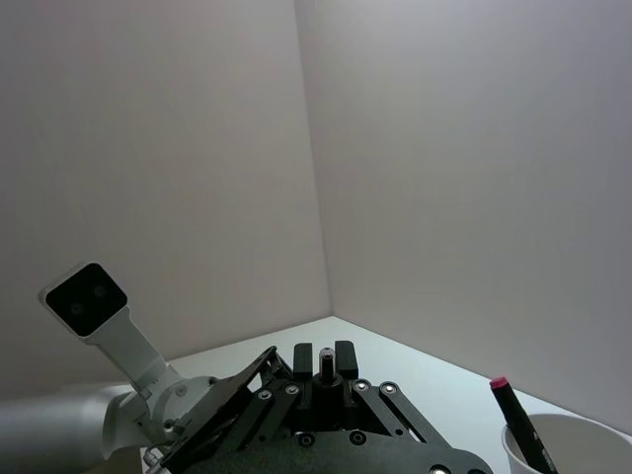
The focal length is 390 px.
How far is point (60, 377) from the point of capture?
2.364 feet

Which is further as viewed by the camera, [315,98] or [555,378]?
[315,98]

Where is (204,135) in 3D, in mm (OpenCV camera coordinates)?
(-222, -206, 786)

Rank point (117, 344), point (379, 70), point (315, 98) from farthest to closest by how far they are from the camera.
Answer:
point (315, 98), point (379, 70), point (117, 344)

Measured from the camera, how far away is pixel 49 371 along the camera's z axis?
2.334 ft

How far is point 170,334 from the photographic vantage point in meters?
0.804

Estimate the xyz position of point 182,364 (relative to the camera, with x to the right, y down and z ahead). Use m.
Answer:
(-0.271, 0.261, 0.796)

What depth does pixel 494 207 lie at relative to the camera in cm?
54.1

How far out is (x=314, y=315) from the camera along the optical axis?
95.0 cm

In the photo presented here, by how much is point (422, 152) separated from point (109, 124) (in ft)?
1.838

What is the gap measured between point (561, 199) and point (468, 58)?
8.89 inches

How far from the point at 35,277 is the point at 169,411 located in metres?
0.571

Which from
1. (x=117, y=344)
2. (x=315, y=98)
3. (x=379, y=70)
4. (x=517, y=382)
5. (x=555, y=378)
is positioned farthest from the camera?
(x=315, y=98)

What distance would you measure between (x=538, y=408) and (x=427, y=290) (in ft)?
0.781

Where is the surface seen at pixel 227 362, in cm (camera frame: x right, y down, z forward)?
(-17.4, 25.2, 78.0)

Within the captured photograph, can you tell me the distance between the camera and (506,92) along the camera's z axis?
493 millimetres

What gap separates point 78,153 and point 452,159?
0.641 metres

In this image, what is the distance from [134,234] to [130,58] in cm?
32.6

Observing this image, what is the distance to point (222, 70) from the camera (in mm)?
786

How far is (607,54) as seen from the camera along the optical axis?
1.300ft

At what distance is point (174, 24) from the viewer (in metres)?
0.735

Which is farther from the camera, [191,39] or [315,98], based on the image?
[315,98]

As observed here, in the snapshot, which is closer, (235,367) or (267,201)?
(235,367)
